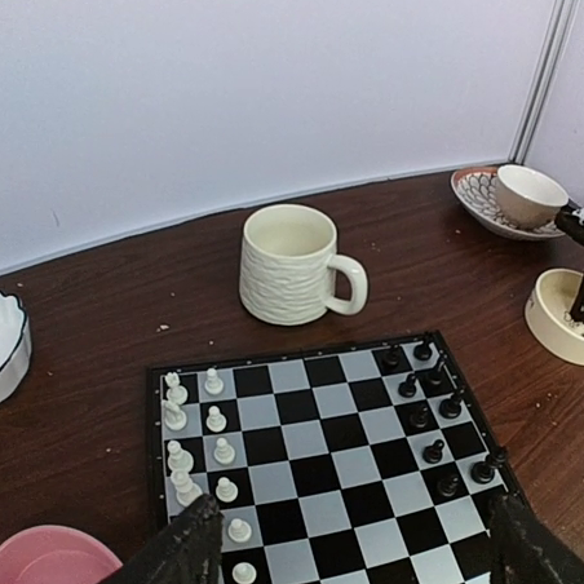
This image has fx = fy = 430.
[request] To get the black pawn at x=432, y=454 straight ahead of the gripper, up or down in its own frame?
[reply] It's down.
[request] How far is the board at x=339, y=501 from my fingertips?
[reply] The gap is 221 millimetres.
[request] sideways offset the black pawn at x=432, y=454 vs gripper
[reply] 60 millimetres right, roughly.
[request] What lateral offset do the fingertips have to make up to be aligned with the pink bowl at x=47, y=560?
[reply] Roughly 220 millimetres left.
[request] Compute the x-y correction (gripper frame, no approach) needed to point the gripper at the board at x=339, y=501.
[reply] The gripper should go 13 millimetres left and 170 millimetres down.
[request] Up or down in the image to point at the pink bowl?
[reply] Head down to aim at the pink bowl.
